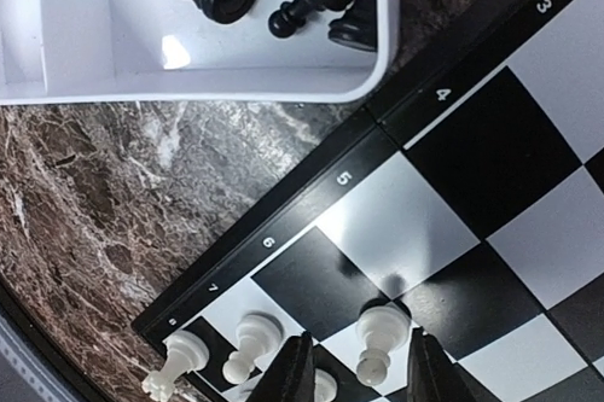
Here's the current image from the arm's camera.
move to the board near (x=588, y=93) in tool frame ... Right: 5.4 cm, up: 6.0 cm, forward: 2.2 cm
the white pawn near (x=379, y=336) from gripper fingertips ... 1.9 cm
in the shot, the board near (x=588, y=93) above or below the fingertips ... Above
